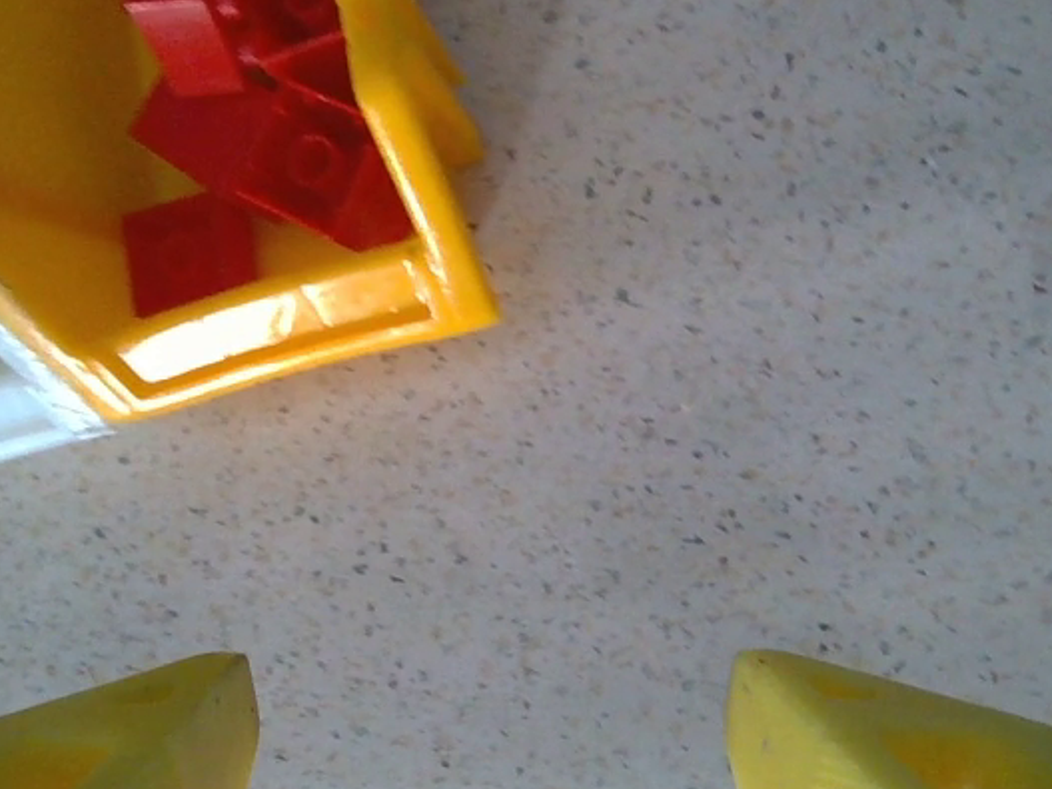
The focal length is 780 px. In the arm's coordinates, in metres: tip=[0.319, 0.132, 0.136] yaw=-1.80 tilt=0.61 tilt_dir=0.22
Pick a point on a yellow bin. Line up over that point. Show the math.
Yellow bin: pixel (28, 60)
Going straight down, the gripper lands at: (622, 567)
Gap right in the image: about -0.151 m
Gap up in the image: about 0.140 m
Image right, in the arm's axes = (cos(yaw), sin(yaw)) = (cos(-1.80), sin(-1.80)) = (-0.227, -0.974)
Image up, in the arm's axes = (-sin(yaw), cos(yaw)) = (0.974, -0.227)
Move = gap right * image right + gap up * image up = -0.151 * (-0.227, -0.974) + 0.140 * (0.974, -0.227) = (0.171, 0.115) m
Target = tip + move = (0.319, 0.132) + (0.171, 0.115) = (0.490, 0.247) m
Length of the move = sqrt(0.171^2 + 0.115^2) = 0.206 m
Lined up before moving (within 0.02 m)? 0.206 >= 0.02, so no
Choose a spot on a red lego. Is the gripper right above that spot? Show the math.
Red lego: pixel (188, 246)
Going straight down, the gripper lands at: (622, 567)
Gap right in the image: about -0.117 m
Gap up in the image: about 0.092 m
Image right, in the arm's axes = (cos(yaw), sin(yaw)) = (cos(-1.80), sin(-1.80)) = (-0.227, -0.974)
Image up, in the arm's axes = (-sin(yaw), cos(yaw)) = (0.974, -0.227)
Move = gap right * image right + gap up * image up = -0.117 * (-0.227, -0.974) + 0.092 * (0.974, -0.227) = (0.116, 0.093) m
Target = tip + move = (0.319, 0.132) + (0.116, 0.093) = (0.435, 0.225) m
Length of the move = sqrt(0.116^2 + 0.093^2) = 0.149 m
Lined up (within 0.02 m)? 0.149 >= 0.02, so no
